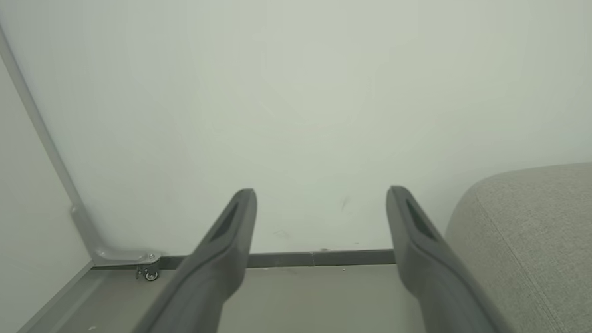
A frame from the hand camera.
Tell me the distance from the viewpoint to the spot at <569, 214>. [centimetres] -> 38.8 centimetres
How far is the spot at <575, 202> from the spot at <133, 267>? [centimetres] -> 116.0 centimetres
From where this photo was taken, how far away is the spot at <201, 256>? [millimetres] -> 85 millimetres
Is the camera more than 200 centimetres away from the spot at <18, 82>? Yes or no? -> No
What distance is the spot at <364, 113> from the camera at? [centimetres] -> 75.8 centimetres
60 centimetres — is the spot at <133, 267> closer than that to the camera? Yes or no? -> No
